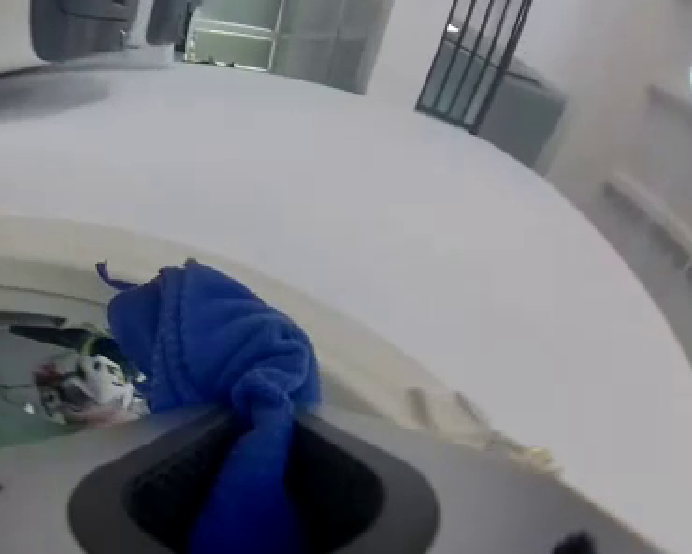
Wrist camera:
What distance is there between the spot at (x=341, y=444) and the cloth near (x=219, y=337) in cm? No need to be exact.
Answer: About 6 cm
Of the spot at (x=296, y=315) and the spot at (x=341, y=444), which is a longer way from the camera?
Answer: The spot at (x=296, y=315)
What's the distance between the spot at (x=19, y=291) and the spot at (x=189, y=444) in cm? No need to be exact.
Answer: About 19 cm
